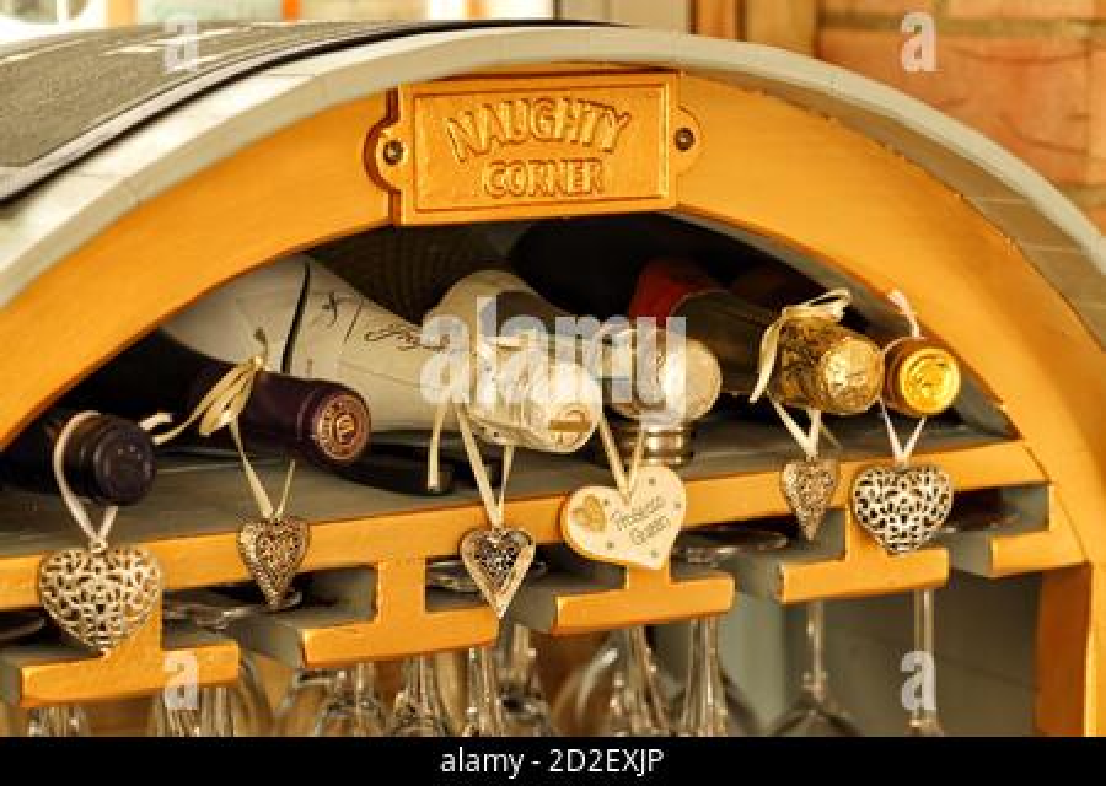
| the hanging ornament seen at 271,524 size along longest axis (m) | 0.1 |
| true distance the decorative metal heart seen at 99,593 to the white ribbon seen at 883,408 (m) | 0.4 |
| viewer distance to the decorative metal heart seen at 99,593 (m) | 1.5 |
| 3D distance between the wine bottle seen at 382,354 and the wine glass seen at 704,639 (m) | 0.3 |
